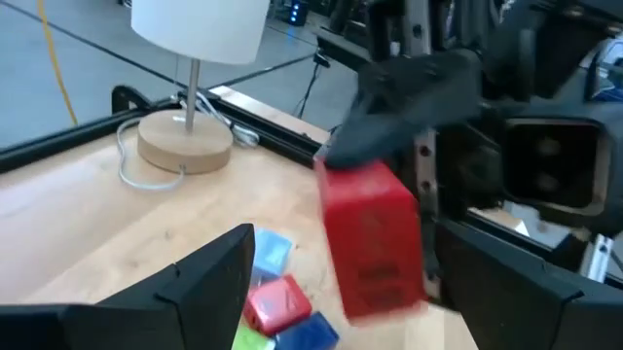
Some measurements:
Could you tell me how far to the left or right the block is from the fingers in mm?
right 8
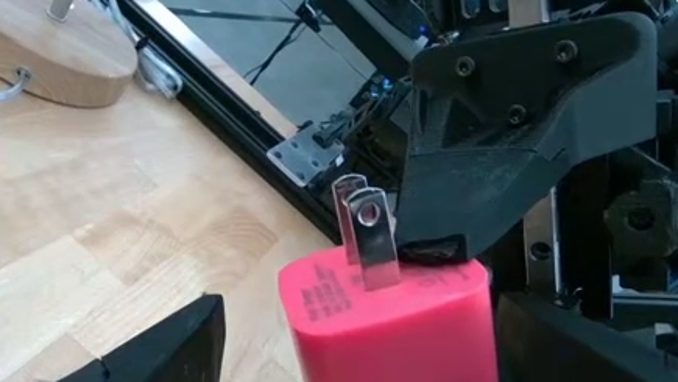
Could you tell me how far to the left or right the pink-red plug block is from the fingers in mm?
right 3
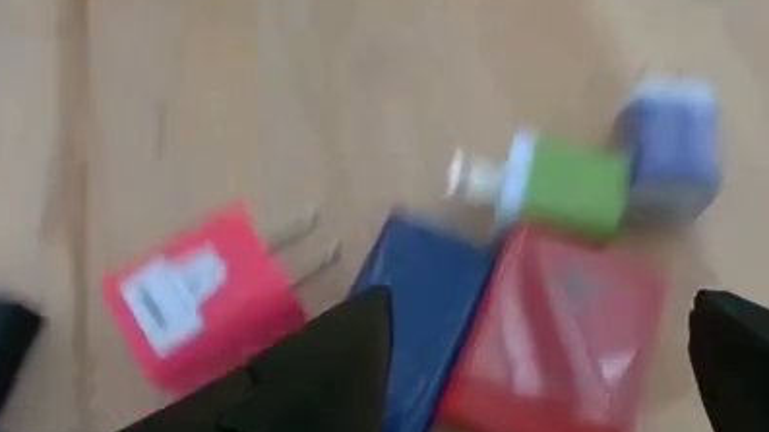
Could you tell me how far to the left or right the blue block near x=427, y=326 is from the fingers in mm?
left 24
